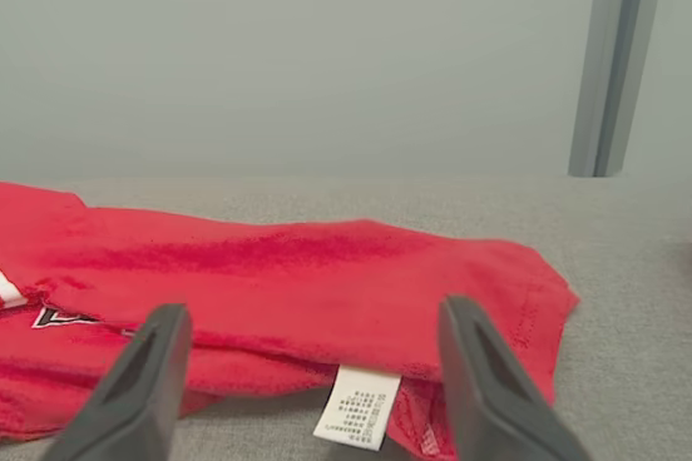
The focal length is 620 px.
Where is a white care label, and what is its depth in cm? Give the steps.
Location: (352, 421)
Edges: (346, 443), (366, 370)
Size in the image = √((366 − 346)² + (443 − 370)²) = 76 px
Physical size ≈ 2.9 cm
Depth = focal length × physical size ÷ size in the image = 620 × 2.9 ÷ 76 = 23.7 cm
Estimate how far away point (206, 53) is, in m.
0.742
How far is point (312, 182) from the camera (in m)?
0.479
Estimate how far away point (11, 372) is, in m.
0.262
